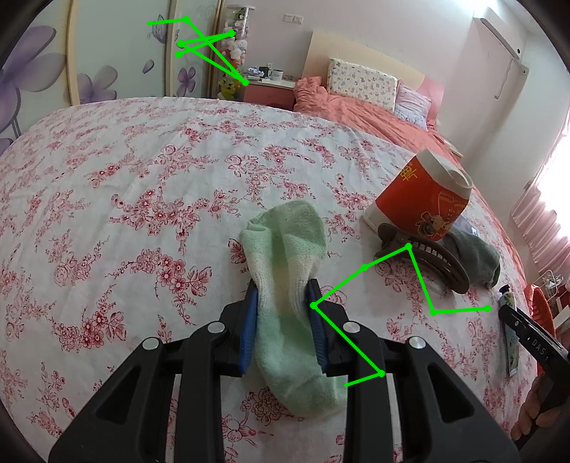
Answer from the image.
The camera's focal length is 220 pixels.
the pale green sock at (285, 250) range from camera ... 133 millimeters
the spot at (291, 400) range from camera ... 86 millimeters
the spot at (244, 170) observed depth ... 203 millimeters
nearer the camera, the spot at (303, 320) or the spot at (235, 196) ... the spot at (303, 320)
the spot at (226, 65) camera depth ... 1539 millimeters
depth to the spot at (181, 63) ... 1102 millimeters
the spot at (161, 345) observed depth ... 62 millimeters
